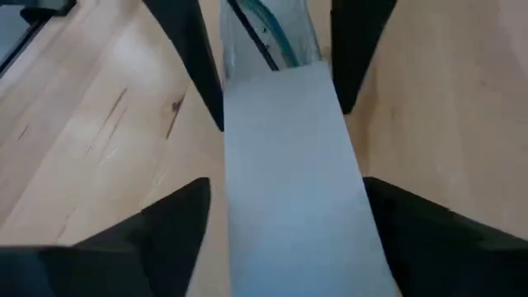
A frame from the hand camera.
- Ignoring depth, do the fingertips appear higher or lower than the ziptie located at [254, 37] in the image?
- Lower.
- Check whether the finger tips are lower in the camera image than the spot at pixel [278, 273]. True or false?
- False.
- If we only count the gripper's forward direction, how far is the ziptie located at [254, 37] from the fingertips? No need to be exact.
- 4 centimeters forward.
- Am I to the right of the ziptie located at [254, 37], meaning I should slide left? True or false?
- true
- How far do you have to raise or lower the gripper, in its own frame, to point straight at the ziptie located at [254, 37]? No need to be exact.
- 6 centimeters up.
